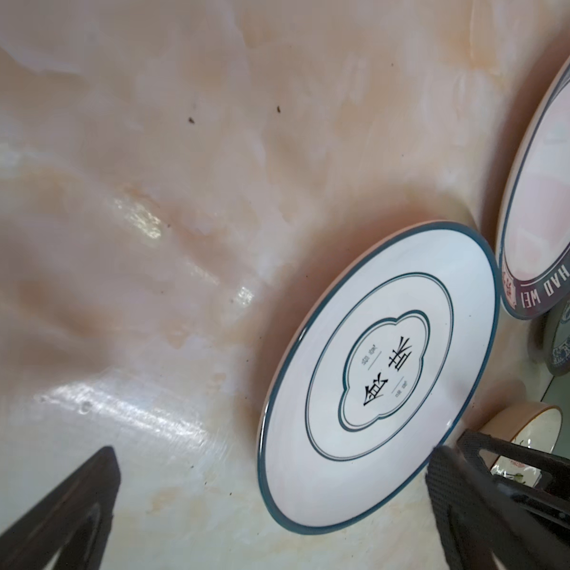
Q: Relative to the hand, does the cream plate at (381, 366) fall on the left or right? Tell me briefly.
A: From what I can see, right.
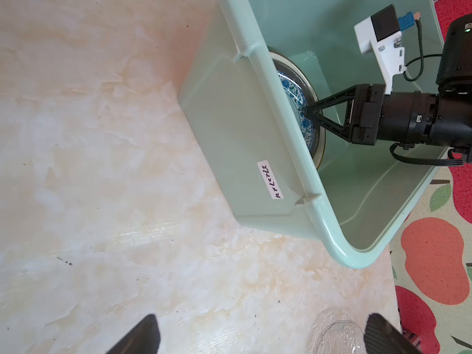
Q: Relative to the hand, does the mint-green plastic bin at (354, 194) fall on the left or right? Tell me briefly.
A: From what I can see, right.
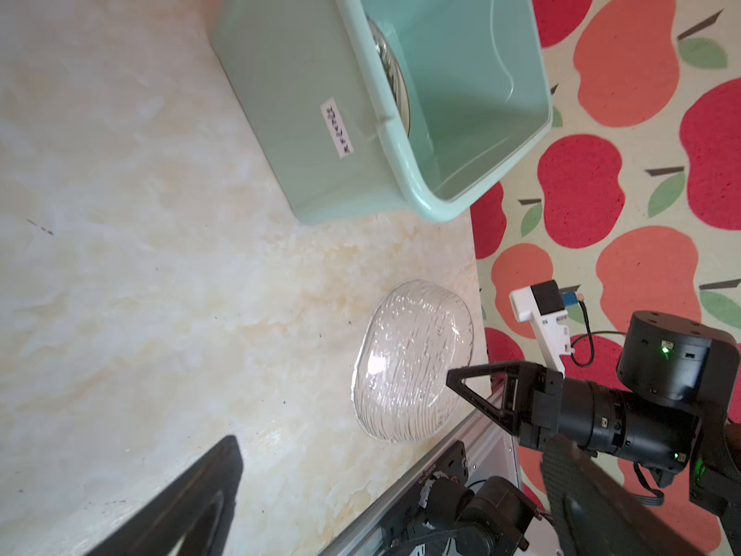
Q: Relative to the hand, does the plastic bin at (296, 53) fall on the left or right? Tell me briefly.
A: From what I can see, left.
